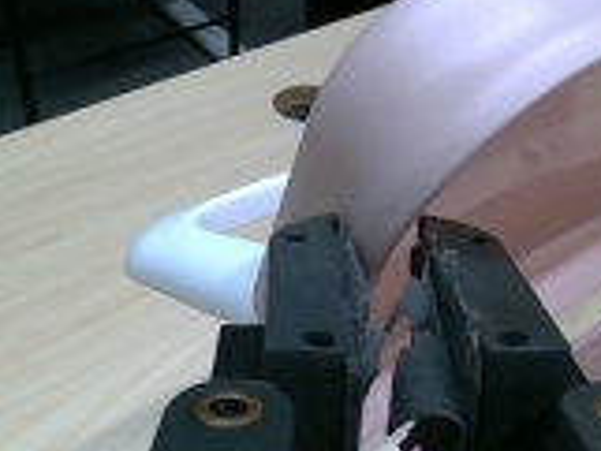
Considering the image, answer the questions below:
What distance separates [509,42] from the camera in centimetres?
9.5

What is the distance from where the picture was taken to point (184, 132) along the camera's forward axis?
56.2 cm

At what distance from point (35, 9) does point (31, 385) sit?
1792 mm

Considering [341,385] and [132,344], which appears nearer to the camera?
[341,385]

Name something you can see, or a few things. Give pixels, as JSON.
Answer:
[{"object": "white handle", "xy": [199, 244]}]

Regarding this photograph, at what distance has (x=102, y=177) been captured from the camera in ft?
1.713

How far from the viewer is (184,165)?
534 mm

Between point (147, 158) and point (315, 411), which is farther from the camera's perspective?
point (147, 158)

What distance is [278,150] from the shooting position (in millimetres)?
548

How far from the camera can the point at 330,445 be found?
0.256 ft

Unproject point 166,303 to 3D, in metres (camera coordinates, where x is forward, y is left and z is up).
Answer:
(0.438, 0.072, -0.042)

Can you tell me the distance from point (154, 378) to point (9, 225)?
5.94 inches

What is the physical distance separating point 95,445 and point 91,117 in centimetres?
27.2

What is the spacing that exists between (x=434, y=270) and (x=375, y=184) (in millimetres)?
13

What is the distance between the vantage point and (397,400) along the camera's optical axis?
0.278 feet

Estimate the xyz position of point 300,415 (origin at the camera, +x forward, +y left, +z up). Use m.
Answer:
(0.077, 0.000, -0.018)

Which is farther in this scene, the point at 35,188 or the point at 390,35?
the point at 35,188

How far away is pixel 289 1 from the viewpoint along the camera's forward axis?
2.077 meters
